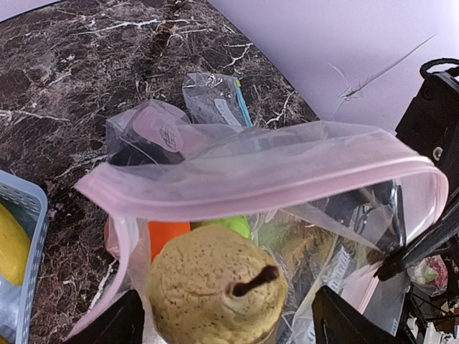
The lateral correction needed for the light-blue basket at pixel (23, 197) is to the left.
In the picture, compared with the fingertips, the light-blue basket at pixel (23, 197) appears higher.
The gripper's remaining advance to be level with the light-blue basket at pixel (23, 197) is 9.6 cm.
